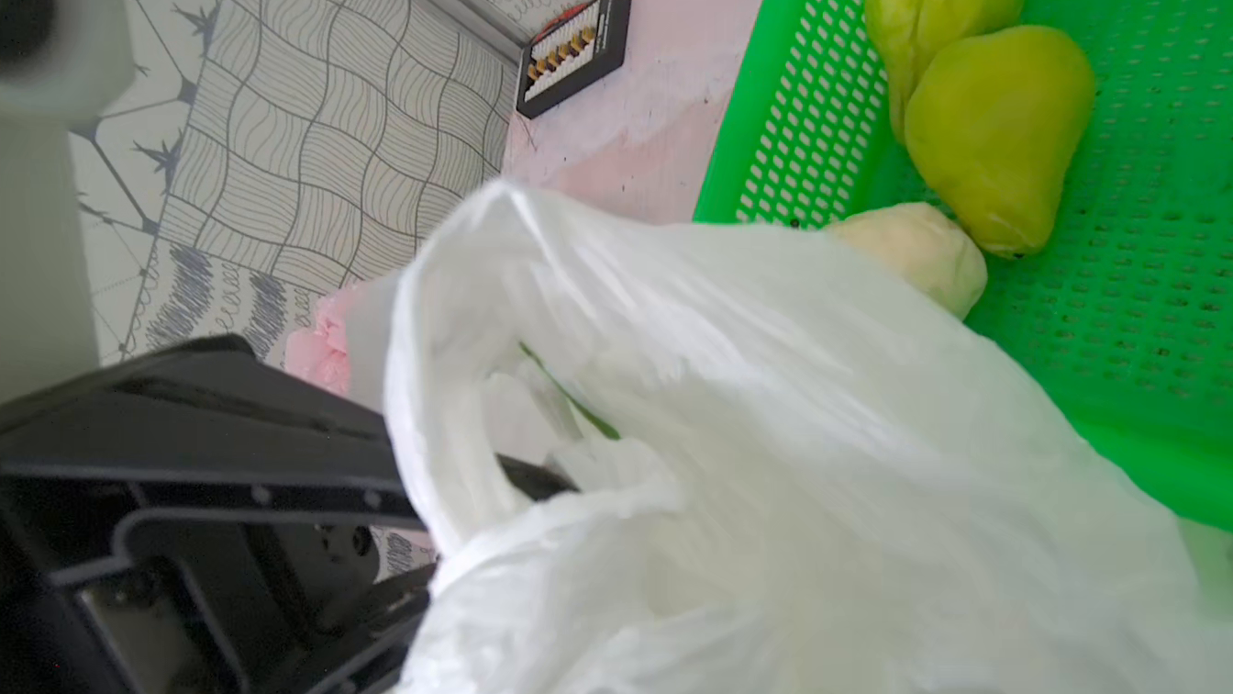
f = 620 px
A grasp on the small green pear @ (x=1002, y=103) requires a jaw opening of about 7.0 centimeters.
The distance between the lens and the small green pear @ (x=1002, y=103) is 25.2 centimeters.
